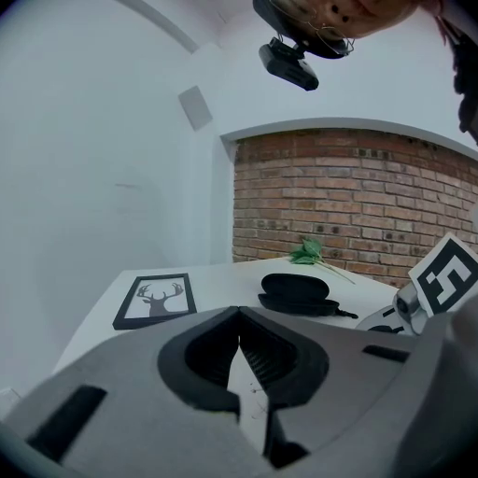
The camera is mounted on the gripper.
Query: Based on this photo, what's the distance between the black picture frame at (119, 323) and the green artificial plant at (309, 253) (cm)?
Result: 62.4
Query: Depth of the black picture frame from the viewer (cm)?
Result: 18.2
